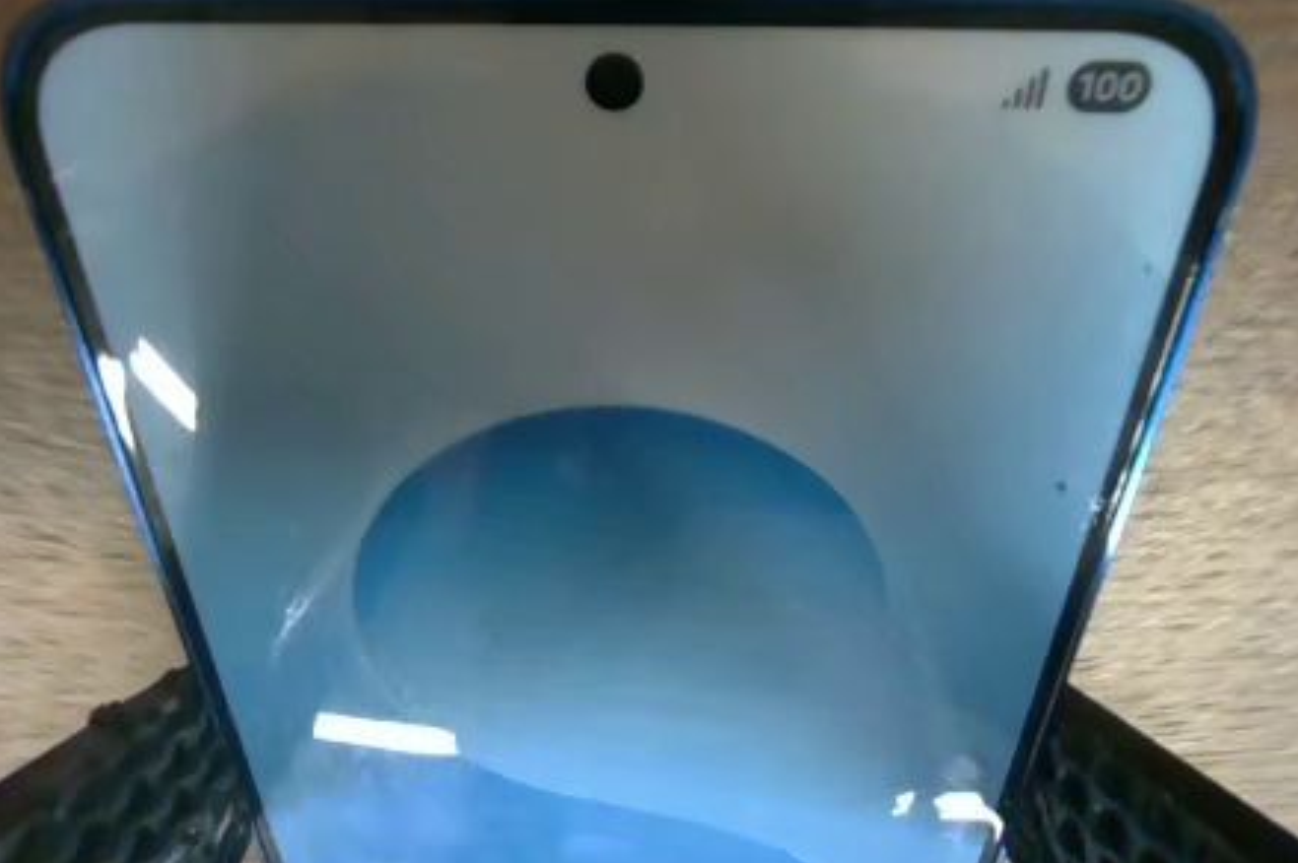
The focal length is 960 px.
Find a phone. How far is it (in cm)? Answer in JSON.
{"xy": [634, 299], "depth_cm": 6.4}
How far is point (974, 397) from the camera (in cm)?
6.8
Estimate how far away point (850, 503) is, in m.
0.073
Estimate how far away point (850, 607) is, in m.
0.078
